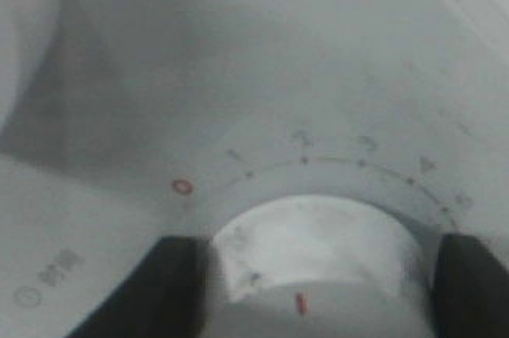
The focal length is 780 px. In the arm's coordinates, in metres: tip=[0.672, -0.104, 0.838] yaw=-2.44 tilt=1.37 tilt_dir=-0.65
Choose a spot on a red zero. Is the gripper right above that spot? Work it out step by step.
Red zero: at (180, 185)
Going straight down, the gripper lands at: (312, 297)
Error right in the picture ≈ 0.000 m
Error up in the picture ≈ 0.006 m
Picture right, in the arm's axes = (cos(yaw), sin(yaw)) = (cos(-2.44), sin(-2.44)) = (-0.764, -0.645)
Picture up, in the arm's axes = (-sin(yaw), cos(yaw)) = (0.645, -0.764)
Move = error right × picture right + error up × picture up = 0.000 × (-0.764, -0.645) + 0.006 × (0.645, -0.764) = (0.004, -0.005) m
New position = tip + move = (0.672, -0.104) + (0.004, -0.005) = (0.676, -0.109) m
Length of the move = √(0.004² + (-0.005)²) = 0.006 m
Lined up (within 0.02 m)? 0.006 < 0.02, so yes
